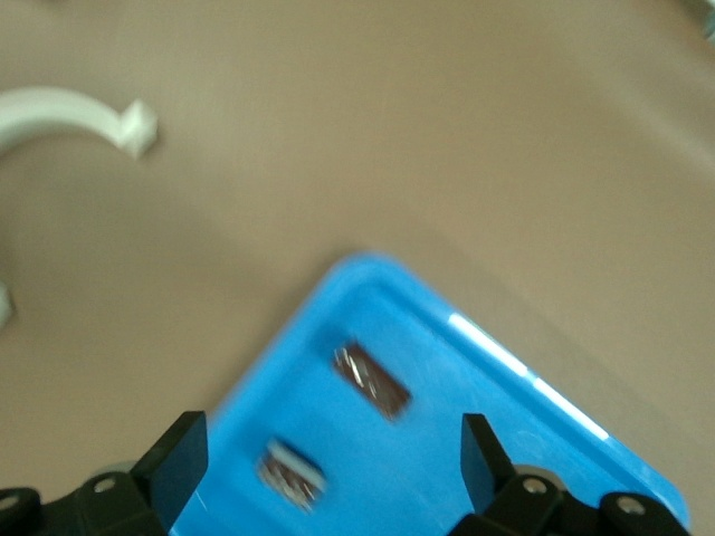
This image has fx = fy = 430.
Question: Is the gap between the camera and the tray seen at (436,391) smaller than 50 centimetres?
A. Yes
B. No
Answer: A

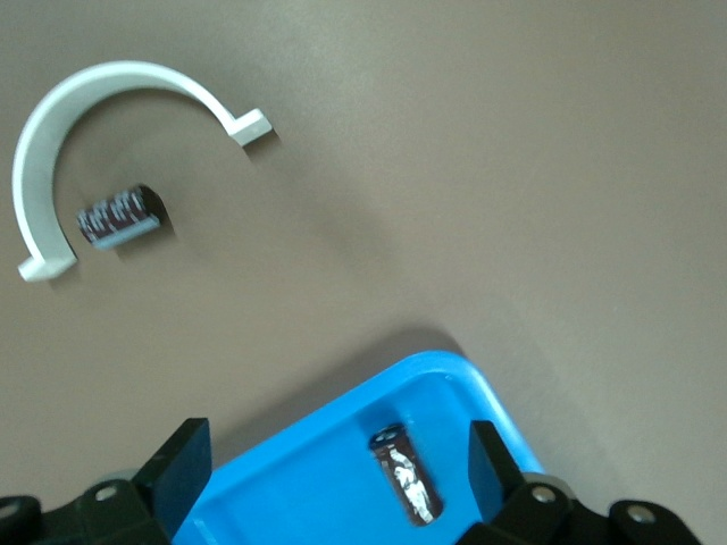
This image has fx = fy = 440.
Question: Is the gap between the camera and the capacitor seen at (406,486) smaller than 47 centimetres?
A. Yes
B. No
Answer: A

